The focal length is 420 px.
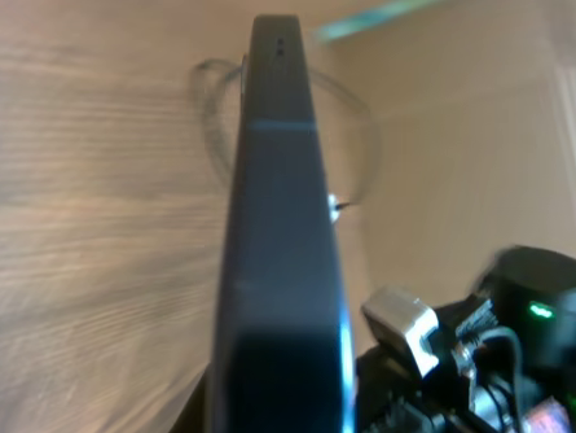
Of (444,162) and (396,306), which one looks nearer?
(396,306)

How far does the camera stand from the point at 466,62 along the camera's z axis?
35.80 inches

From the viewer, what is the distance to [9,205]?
0.844ft

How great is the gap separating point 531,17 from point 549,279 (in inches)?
30.78

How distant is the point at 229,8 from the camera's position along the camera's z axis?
0.607 meters

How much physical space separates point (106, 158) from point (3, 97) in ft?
0.297

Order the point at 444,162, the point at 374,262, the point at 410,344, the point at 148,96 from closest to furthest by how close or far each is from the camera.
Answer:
the point at 410,344 < the point at 148,96 < the point at 444,162 < the point at 374,262

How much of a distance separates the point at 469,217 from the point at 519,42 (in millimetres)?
353

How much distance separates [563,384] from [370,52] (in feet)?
2.798

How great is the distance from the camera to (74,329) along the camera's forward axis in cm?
28.4

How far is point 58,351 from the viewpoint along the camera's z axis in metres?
0.270

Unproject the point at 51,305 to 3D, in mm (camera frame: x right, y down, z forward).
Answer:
(-162, 61, 271)

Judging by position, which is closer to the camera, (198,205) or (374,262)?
(198,205)

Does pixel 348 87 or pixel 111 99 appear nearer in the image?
pixel 111 99

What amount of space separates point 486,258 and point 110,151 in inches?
31.88

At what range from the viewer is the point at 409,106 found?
962 millimetres

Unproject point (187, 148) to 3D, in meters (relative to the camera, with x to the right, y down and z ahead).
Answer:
(-0.110, -0.073, 0.449)

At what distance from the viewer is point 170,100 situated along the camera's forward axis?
436mm

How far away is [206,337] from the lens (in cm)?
41.9

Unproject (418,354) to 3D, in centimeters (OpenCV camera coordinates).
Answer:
(7.3, 7.7, 24.2)

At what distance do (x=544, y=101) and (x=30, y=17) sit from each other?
0.884 m

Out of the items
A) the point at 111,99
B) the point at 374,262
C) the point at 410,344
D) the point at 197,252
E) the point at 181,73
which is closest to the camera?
the point at 410,344

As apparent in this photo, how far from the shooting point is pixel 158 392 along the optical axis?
0.346m
